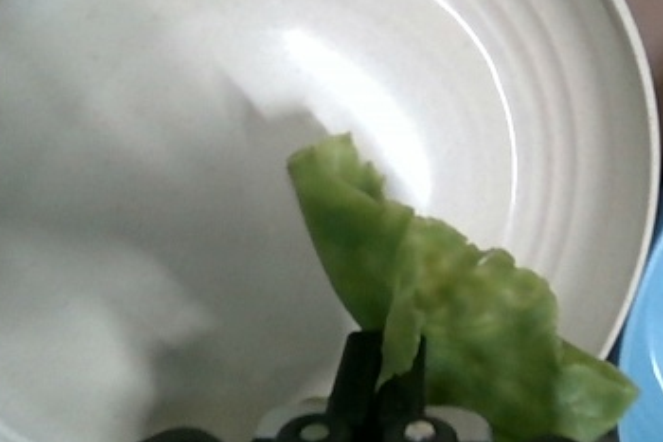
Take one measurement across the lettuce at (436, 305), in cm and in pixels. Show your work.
Physical size ~ 7.9 cm
Edge pixels: (300, 205), (606, 431)
Size in the image = sqrt((606 - 300)**2 + (431 - 205)**2) = 380 px
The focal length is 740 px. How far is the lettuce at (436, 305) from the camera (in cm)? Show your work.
Distance from the camera = focal length * physical size / size in the image = 740 * 7.9 / 380 = 15.4 cm
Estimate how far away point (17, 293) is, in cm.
16.2
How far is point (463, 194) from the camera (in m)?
0.200
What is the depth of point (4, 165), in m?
0.153
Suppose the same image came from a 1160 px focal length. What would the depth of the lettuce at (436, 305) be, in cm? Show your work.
Distance from the camera = focal length * physical size / size in the image = 1160 * 7.9 / 380 = 24.1 cm
